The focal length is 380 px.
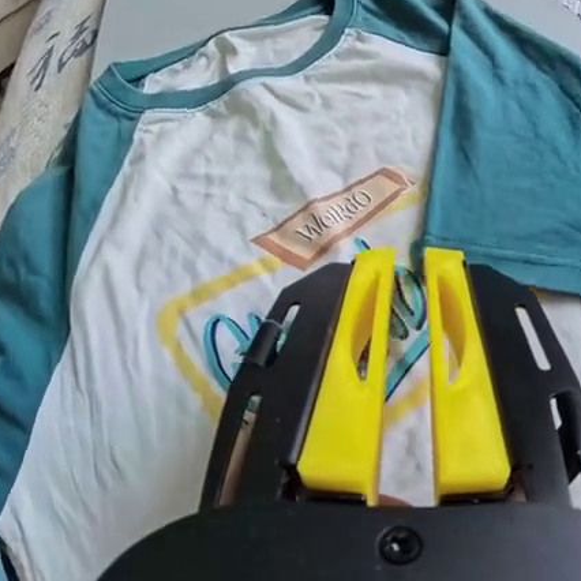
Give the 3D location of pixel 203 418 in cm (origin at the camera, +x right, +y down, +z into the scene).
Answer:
(-4.7, 6.5, 19.8)

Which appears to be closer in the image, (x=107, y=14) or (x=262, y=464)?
(x=262, y=464)

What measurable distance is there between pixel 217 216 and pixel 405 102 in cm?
14.7

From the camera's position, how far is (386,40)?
255 millimetres

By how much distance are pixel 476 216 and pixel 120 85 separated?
29.9 cm

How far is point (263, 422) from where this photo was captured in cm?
7.7

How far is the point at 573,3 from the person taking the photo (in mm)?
258

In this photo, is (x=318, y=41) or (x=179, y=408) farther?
(x=318, y=41)

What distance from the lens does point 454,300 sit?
93 millimetres

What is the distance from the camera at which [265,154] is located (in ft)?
0.790

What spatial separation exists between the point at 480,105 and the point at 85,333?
0.298m

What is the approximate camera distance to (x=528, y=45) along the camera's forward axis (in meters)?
0.227

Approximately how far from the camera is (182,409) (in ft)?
0.663

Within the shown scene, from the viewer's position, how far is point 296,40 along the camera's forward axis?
0.275m

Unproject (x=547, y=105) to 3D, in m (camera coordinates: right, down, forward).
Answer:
(0.178, -0.133, 0.209)

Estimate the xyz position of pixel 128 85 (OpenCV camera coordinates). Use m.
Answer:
(-0.145, -0.161, 0.287)

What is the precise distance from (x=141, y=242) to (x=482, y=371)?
0.716 ft

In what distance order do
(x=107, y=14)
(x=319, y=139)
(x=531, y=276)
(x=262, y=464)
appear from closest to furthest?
(x=262, y=464)
(x=531, y=276)
(x=319, y=139)
(x=107, y=14)

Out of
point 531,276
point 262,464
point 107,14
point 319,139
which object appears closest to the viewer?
point 262,464

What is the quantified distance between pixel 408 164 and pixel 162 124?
0.181 m

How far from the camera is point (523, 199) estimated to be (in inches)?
7.63

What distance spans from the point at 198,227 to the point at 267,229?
0.044 metres

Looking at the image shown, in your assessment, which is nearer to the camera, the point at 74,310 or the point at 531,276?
the point at 531,276
